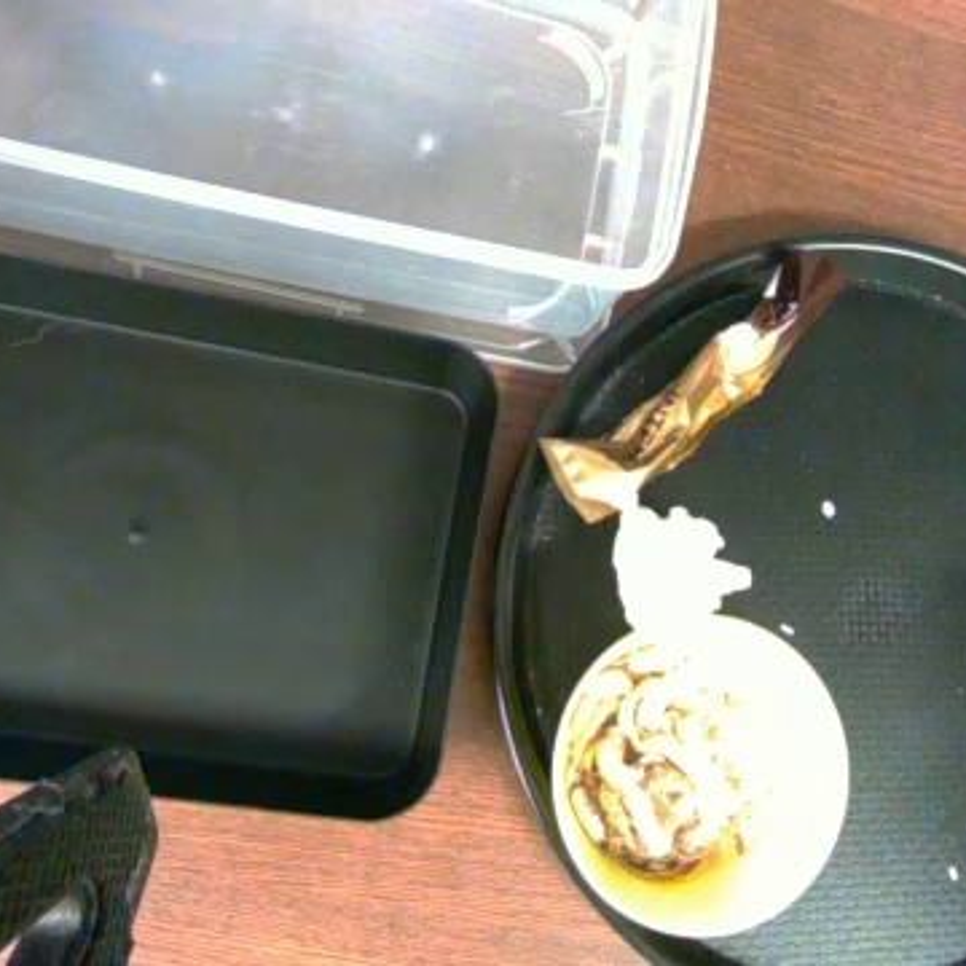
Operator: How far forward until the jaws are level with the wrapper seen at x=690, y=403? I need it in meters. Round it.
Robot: Approx. 0.29 m
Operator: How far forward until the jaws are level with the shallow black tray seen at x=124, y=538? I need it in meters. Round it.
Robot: Approx. 0.24 m
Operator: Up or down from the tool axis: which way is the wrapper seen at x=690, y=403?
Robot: Down
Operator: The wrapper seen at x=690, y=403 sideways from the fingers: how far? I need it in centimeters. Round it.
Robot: Right by 5 cm
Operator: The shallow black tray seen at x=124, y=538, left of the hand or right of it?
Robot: Left
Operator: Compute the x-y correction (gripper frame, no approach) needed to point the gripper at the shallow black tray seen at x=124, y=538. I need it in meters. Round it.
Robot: Left by 0.19 m / down by 0.10 m
